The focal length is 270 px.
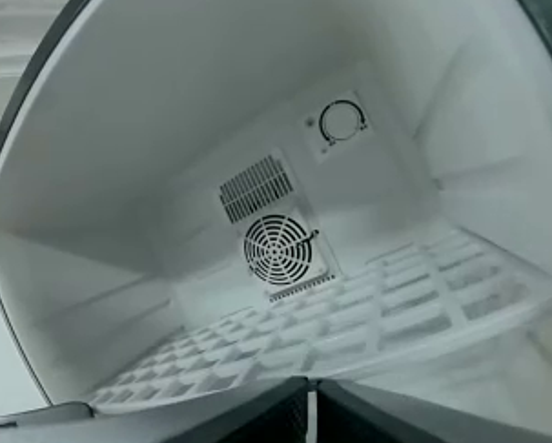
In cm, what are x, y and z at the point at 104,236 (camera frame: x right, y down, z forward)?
(-21.2, 1.5, 32.2)

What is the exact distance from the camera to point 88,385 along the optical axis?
0.756 ft

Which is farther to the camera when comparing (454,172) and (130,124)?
(130,124)

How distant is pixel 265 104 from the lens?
0.280 meters

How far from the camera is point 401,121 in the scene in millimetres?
237

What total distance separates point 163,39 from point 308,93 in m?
0.168

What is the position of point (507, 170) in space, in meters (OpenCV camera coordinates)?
(0.084, -0.021, 0.081)

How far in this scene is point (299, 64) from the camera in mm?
230

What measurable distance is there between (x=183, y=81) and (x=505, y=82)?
7.79 inches

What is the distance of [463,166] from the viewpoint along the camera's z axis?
12.8 centimetres

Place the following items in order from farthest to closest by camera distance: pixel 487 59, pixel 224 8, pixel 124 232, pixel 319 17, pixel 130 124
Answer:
pixel 124 232, pixel 130 124, pixel 319 17, pixel 224 8, pixel 487 59

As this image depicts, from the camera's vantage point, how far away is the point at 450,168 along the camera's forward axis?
0.151 m

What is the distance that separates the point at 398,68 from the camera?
0.162 m

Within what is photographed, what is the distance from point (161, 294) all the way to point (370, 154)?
31.5 centimetres

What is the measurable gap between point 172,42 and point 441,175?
0.666 feet

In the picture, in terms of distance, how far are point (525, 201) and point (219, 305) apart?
351 millimetres

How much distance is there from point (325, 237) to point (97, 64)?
0.243 m

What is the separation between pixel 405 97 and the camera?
18.2cm

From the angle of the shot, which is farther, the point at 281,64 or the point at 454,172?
the point at 281,64

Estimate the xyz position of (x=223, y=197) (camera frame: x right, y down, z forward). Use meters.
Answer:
(-0.064, -0.029, 0.335)

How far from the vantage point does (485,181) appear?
4.13 inches

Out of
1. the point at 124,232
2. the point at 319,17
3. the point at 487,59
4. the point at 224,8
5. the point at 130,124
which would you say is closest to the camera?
the point at 487,59

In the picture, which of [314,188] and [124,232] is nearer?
[314,188]
